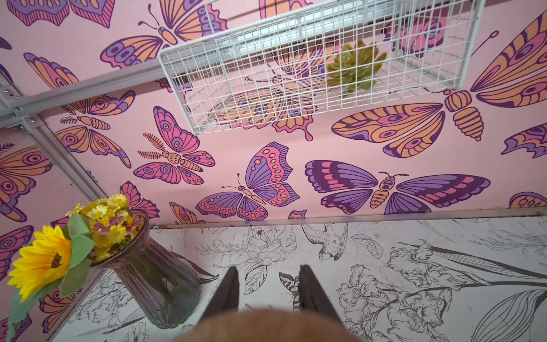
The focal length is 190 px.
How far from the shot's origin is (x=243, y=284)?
0.409m

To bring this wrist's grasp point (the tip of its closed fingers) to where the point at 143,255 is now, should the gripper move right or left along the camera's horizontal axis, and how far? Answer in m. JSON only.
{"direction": "left", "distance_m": 0.199}

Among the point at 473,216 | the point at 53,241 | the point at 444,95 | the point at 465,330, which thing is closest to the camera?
the point at 53,241

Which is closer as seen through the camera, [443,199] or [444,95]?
[444,95]

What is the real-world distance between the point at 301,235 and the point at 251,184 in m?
0.171

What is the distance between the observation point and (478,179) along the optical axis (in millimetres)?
405

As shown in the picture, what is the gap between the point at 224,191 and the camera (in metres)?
0.523

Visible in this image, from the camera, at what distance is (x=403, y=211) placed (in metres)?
0.476

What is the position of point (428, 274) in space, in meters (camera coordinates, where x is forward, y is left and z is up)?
(0.348, -0.290, -0.180)

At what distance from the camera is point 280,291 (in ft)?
1.249

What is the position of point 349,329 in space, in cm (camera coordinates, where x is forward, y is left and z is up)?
(31.3, -13.2, -24.5)

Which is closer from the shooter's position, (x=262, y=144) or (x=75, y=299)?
(x=262, y=144)

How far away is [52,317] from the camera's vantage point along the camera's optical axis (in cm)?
47.9

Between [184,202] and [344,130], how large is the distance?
47.3 cm

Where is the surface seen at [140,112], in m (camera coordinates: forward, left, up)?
(0.428, 0.285, 0.115)

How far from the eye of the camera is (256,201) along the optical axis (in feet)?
1.728

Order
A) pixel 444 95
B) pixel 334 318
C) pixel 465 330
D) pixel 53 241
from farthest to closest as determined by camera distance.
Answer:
pixel 444 95, pixel 465 330, pixel 53 241, pixel 334 318

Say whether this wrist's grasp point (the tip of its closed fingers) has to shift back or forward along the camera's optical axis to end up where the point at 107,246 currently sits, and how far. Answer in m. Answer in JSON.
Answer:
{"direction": "forward", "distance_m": 0.167}

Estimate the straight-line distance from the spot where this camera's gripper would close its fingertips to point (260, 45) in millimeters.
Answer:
297

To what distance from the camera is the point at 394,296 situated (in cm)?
33.4

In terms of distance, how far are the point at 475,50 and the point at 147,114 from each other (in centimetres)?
60.7

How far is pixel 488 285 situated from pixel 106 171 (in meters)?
0.871

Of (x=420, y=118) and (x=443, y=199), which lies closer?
(x=420, y=118)

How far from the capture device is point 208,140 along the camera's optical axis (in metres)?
0.446

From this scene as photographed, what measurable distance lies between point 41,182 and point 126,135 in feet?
0.812

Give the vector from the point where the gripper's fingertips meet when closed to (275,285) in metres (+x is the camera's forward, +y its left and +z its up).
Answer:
(0.298, -0.014, -0.173)

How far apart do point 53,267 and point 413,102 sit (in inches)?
22.87
